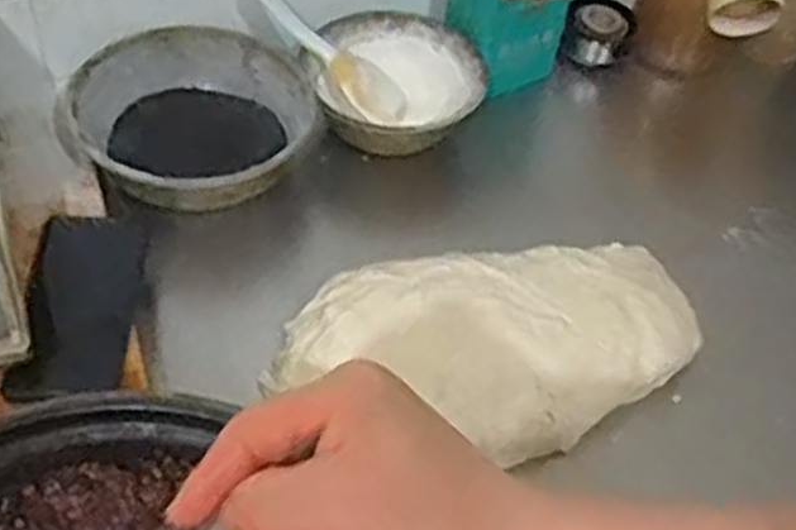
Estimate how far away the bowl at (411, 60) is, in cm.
84.7
